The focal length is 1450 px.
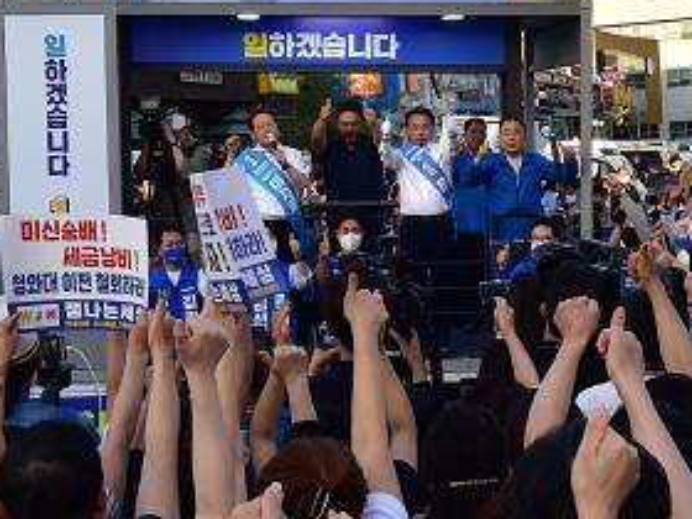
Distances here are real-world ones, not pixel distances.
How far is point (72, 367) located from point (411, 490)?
16.2 ft

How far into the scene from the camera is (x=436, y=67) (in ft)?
38.2

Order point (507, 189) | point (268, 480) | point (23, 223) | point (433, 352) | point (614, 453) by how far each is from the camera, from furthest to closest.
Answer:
point (507, 189)
point (433, 352)
point (23, 223)
point (268, 480)
point (614, 453)

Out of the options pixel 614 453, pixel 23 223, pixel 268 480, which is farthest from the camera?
pixel 23 223

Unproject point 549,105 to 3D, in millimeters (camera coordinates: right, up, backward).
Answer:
(5362, 4064, -38058)

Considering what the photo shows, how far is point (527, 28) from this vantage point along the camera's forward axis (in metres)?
12.1

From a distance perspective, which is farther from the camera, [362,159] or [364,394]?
[362,159]

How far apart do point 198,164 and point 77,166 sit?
422 cm

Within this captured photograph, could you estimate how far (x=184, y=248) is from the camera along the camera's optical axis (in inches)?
436

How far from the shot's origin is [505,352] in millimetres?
5855

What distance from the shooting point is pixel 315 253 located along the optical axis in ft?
35.3

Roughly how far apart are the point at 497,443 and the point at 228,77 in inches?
625

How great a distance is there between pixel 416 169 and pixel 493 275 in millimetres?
1259

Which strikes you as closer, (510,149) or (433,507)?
(433,507)

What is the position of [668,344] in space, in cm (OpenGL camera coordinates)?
(118, -31, -530)

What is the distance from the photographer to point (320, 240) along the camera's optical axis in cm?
1106

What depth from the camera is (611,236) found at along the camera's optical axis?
41.2 feet

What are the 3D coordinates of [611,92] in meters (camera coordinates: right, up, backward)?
(10.94, 6.87, -59.57)

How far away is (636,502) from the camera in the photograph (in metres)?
2.71

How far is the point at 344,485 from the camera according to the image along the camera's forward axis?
3.48m

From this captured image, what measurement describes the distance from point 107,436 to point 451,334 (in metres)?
6.05

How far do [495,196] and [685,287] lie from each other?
7.79 ft
